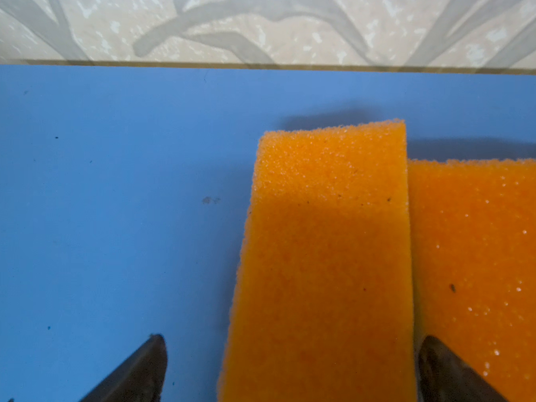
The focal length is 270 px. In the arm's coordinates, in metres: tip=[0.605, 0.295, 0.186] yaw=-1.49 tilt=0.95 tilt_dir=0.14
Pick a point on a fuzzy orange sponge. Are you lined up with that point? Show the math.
Fuzzy orange sponge: at (318, 368)
Where the gripper would land if lowered vertically: (292, 347)
Error right in the image ≈ 0.010 m
Error up in the image ≈ -0.006 m
Image right, in the arm's axes = (cos(yaw), sin(yaw)) = (cos(-1.49), sin(-1.49)) = (0.081, -0.997)
Image up, in the arm's axes = (-sin(yaw), cos(yaw)) = (0.997, 0.081)
Move = error right × image right + error up × image up = 0.010 × (0.081, -0.997) + (-0.006) × (0.997, 0.081) = (-0.005, -0.010) m
Goal = tip + move = (0.605, 0.295) + (-0.005, -0.010) = (0.600, 0.285) m
Distance to move = √((-0.005)² + (-0.010)²) = 0.011 m
Lined up (within 0.02 m)? 0.011 < 0.02, so yes
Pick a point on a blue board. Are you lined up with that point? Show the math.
Blue board: at (86, 170)
Where the gripper would land if lowered vertically: (292, 347)
Error right in the image ≈ -0.126 m
Error up in the image ≈ 0.087 m
Image right, in the arm's axes = (cos(yaw), sin(yaw)) = (cos(-1.49), sin(-1.49)) = (0.081, -0.997)
Image up, in the arm's axes = (-sin(yaw), cos(yaw)) = (0.997, 0.081)
Move = error right × image right + error up × image up = -0.126 × (0.081, -0.997) + 0.087 × (0.997, 0.081) = (0.077, 0.133) m
Goal = tip + move = (0.605, 0.295) + (0.077, 0.133) = (0.682, 0.428) m
Distance to move = √(0.077² + 0.133²) = 0.154 m
Lined up (within 0.02 m)? 0.154 ≥ 0.02, so no
